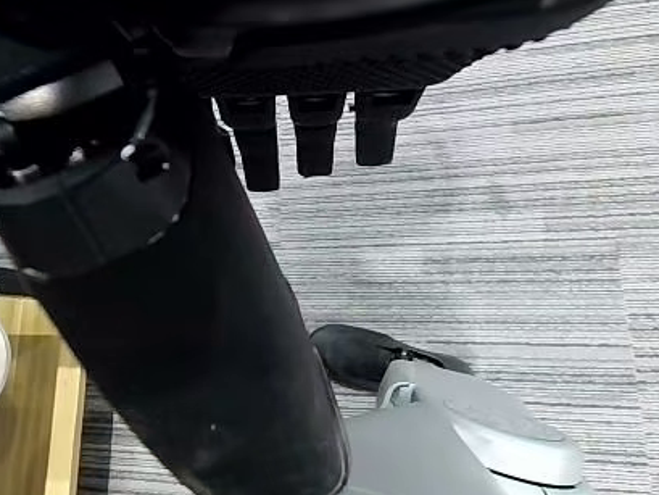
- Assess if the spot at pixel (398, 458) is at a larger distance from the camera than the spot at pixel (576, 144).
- No
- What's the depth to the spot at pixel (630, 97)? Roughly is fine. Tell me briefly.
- Looks like 624 mm.
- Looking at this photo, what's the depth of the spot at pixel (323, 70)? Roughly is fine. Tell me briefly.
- 67 mm.
